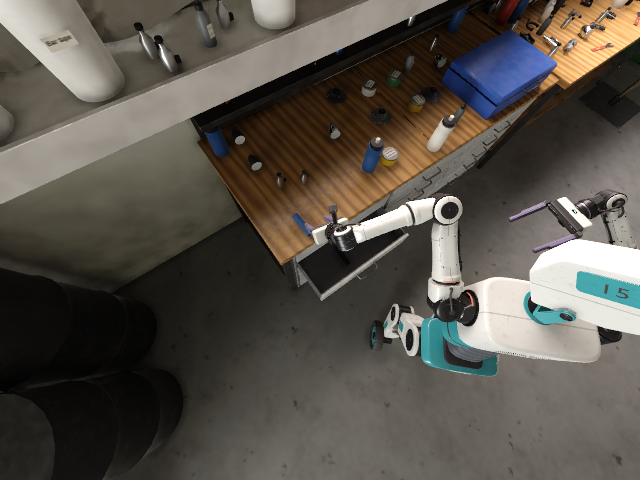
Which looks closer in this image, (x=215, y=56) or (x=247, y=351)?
(x=215, y=56)

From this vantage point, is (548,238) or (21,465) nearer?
(21,465)

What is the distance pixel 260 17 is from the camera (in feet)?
2.84

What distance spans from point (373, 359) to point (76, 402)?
1587 mm

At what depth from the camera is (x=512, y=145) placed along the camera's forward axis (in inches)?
103.13

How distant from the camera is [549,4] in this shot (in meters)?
1.80

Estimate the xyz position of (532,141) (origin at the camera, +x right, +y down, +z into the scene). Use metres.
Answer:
(2.135, -0.990, 2.649)

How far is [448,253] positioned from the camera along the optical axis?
2.565 ft

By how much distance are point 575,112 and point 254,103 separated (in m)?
3.54

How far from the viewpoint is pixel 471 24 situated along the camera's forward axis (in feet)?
5.90

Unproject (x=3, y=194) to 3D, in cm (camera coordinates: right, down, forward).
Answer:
(-88.1, -12.7, 73.4)

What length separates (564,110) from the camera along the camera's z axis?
9.256ft

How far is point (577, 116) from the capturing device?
9.178 feet

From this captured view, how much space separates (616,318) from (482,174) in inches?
87.98

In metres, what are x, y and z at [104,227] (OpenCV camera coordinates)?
(-1.180, -0.068, 1.444)

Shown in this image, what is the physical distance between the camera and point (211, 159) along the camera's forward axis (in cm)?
132.1

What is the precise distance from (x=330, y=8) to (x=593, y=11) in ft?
7.64

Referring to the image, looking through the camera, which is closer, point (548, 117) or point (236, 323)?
point (236, 323)

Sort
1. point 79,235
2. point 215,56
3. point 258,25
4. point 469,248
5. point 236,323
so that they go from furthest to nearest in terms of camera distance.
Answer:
point 469,248 > point 236,323 > point 79,235 > point 258,25 > point 215,56

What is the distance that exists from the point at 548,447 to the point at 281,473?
1736mm

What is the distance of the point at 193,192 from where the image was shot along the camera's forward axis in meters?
1.65

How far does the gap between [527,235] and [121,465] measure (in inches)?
121.46

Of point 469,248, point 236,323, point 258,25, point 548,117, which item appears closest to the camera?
point 258,25
